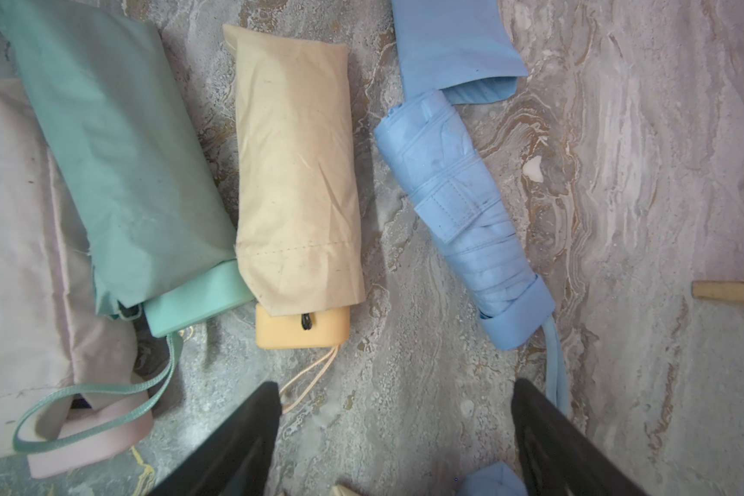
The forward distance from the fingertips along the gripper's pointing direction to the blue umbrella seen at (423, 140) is 4.7 in.
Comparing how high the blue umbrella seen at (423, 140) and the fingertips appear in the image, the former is higher.
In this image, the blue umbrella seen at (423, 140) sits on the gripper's right.
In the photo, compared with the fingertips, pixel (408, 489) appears lower.
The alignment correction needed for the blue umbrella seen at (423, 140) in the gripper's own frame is 0.7 in to the right and 2.2 in up.
